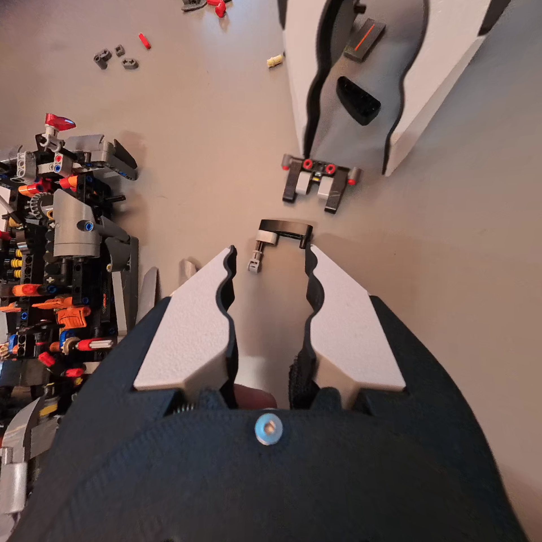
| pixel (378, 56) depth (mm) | 174 |
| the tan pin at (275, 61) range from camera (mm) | 185 |
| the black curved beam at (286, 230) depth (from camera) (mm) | 162 |
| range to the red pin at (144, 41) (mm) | 211 |
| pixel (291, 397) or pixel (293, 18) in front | pixel (293, 18) |
